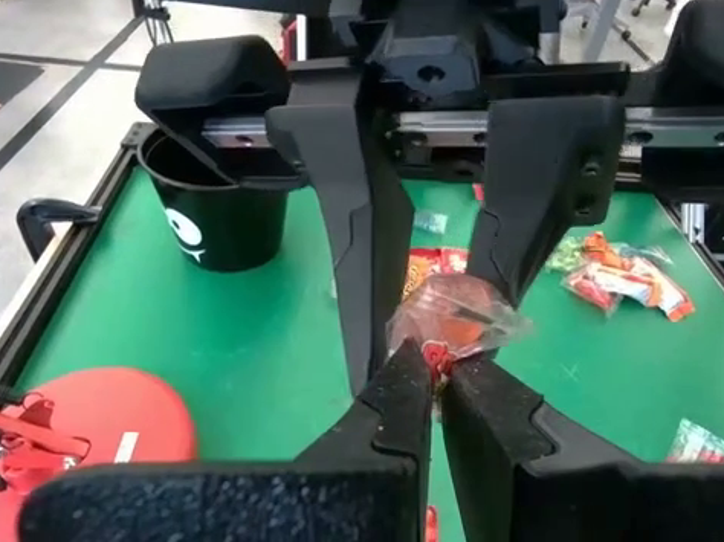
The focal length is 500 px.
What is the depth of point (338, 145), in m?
0.13
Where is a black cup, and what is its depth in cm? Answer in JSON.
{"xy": [225, 219], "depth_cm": 45.6}
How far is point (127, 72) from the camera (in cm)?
261.2
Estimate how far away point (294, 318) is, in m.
0.48
